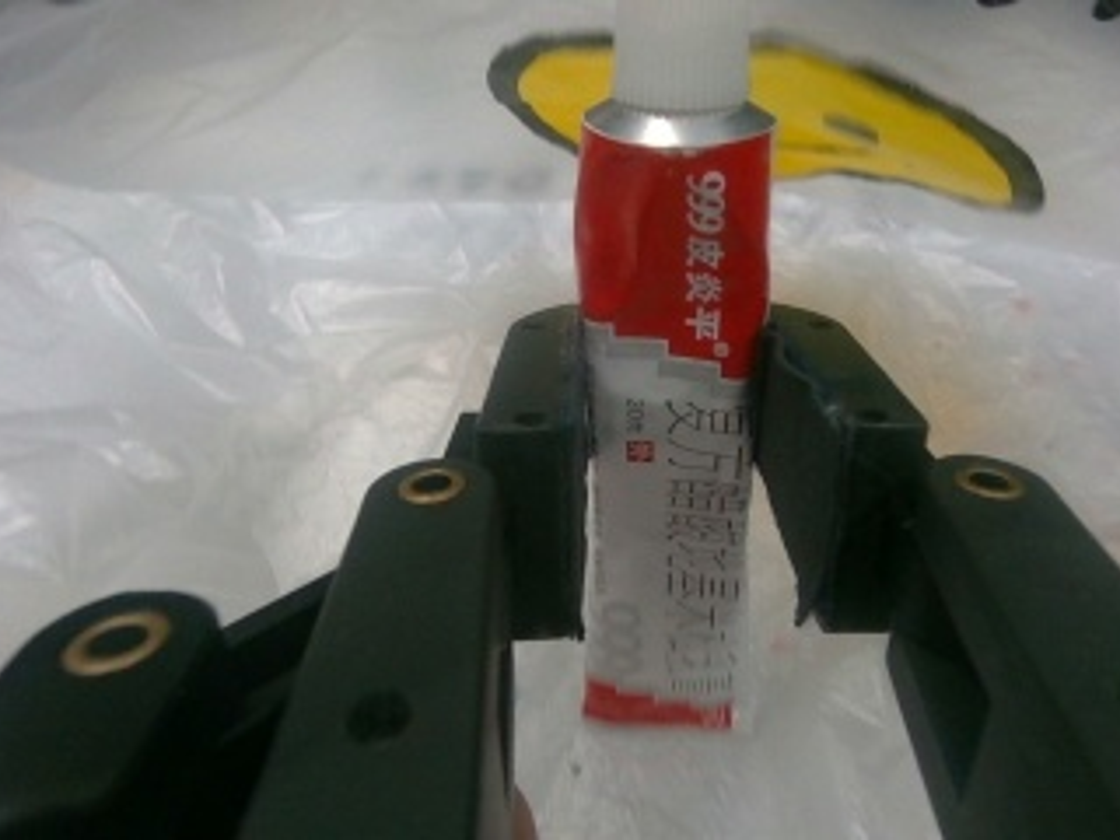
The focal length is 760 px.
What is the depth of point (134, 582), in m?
0.168
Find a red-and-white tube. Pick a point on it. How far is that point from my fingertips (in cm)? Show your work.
Where the fingertips would meet: pixel (664, 387), depth ≈ 10.8 cm
Red-and-white tube: pixel (673, 148), depth ≈ 8.9 cm
Forward = object depth − fingertip depth = 8.9 − 10.8 = -1.9 cm
Right of the fingertips ≈ 0.0 cm
Down from the fingertips ≈ -2.7 cm
Distance = √(forward² + right² + down²) = √((-1.9)² + 0.0² + (-2.7)²) = 3.3 cm
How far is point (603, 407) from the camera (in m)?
0.105
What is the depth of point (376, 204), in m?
0.238
